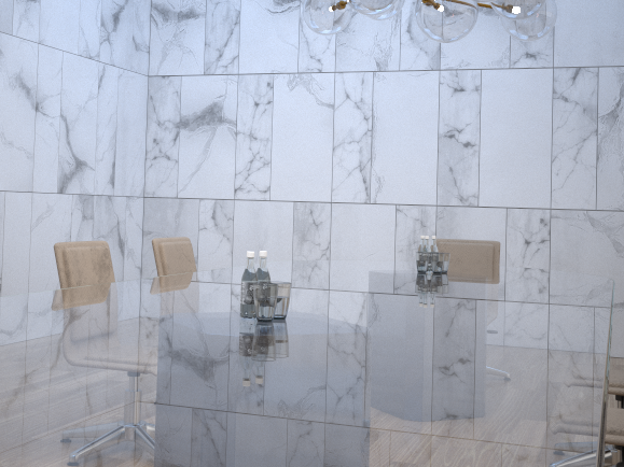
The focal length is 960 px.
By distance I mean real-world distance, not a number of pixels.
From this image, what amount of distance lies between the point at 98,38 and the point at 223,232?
226 cm

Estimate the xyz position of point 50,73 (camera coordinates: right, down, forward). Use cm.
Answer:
(-223, -136, 797)

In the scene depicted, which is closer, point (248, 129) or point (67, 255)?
point (67, 255)

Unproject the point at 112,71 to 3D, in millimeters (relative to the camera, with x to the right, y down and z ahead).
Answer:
(-1910, -1552, 8989)

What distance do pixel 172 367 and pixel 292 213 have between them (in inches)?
282

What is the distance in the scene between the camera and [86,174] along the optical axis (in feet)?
28.3

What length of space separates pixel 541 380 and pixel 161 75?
8044 mm

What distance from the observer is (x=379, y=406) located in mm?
1788

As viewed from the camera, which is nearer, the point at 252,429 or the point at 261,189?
the point at 252,429

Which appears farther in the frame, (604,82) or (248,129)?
(248,129)

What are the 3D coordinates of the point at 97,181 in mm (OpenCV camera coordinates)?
(-2005, -486, 8824)

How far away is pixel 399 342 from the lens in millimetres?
2647

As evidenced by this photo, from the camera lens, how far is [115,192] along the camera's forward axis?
9.16 metres

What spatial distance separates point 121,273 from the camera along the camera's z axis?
934 cm

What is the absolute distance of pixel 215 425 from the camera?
62.0 inches

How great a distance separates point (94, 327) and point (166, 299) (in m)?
0.86

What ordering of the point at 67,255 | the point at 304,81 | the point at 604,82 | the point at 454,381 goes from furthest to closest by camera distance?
the point at 304,81 > the point at 604,82 > the point at 67,255 > the point at 454,381

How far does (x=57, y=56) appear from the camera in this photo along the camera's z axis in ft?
26.5

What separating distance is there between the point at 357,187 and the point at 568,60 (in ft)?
7.24

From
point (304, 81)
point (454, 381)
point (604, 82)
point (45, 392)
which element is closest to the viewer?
point (45, 392)

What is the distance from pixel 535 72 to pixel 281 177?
8.36ft

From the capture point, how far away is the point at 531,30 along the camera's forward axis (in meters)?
4.85

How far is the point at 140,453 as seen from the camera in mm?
1381
